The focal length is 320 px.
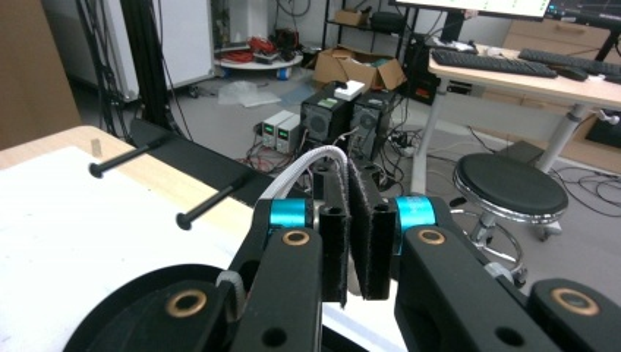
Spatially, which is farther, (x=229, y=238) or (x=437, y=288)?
(x=229, y=238)

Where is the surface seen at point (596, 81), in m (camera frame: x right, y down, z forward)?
(1.057, -0.347, 1.167)

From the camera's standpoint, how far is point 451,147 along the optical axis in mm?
2059

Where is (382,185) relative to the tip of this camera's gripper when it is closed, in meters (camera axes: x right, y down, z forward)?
(0.357, 0.044, 1.491)

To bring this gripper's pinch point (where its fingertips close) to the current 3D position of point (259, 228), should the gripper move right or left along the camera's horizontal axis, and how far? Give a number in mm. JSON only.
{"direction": "left", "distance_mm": 21}

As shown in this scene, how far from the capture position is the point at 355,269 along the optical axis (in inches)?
3.76

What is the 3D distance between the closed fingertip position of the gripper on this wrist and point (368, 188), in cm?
2.1

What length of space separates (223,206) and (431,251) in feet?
1.367

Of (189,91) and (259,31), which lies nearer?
(189,91)

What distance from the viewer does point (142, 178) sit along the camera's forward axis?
48.8 centimetres

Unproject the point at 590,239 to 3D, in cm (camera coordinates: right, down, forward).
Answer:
(130.2, 29.8, 146.6)

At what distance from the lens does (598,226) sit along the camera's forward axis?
1.553 metres

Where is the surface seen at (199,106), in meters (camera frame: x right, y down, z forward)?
(-0.748, -0.469, 2.156)

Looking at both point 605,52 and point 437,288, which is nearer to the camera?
point 437,288

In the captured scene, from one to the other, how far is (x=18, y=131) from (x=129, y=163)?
1.488 m

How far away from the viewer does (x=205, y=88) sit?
2.407m

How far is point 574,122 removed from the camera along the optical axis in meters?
1.410

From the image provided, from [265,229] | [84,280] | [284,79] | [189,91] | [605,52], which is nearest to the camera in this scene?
[265,229]

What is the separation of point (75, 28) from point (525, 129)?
2.504m

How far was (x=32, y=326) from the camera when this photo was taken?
0.277m

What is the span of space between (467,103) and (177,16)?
174.7 centimetres

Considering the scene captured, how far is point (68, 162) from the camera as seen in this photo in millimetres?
475

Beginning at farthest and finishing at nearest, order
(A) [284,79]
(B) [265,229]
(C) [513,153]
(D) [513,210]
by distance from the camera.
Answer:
(A) [284,79]
(C) [513,153]
(D) [513,210]
(B) [265,229]

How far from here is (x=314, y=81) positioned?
2709 millimetres

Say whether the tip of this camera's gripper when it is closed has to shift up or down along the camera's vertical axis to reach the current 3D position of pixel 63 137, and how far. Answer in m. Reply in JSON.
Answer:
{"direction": "up", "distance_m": 0.075}

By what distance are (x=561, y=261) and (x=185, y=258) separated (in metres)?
1.571

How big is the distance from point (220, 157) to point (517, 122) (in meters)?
1.755
